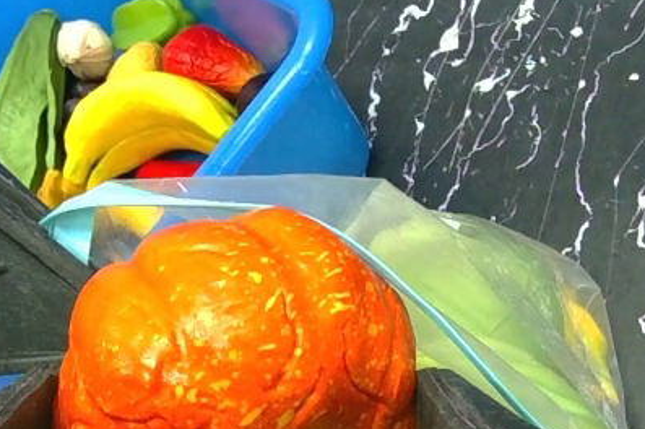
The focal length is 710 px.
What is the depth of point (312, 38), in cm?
33.7
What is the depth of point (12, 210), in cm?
15.1
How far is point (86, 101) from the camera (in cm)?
49.7
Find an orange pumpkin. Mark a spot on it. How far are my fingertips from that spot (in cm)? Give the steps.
Where the fingertips would meet: pixel (242, 382), depth ≈ 14.9 cm
Orange pumpkin: pixel (236, 400), depth ≈ 11.4 cm
Ahead = object depth − fingertip depth = 11.4 − 14.9 = -3.5 cm
Right of the fingertips ≈ 0.1 cm
Down from the fingertips ≈ -0.1 cm
Distance = √(ahead² + right² + down²) = √((-3.5)² + 0.1² + (-0.1)²) = 3.5 cm
